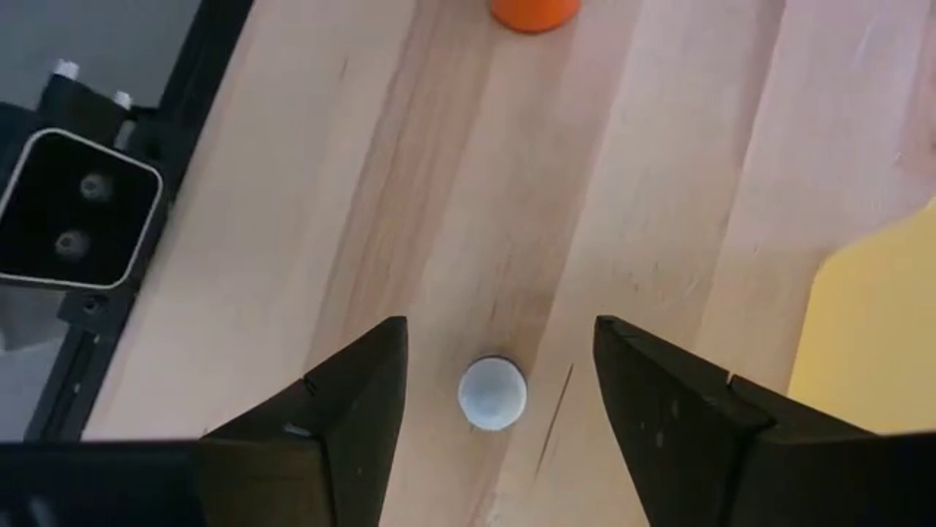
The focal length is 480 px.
* **grip width for the white cap:** 1.8 centimeters.
* **the white cap camera depth:** 11.8 centimeters.
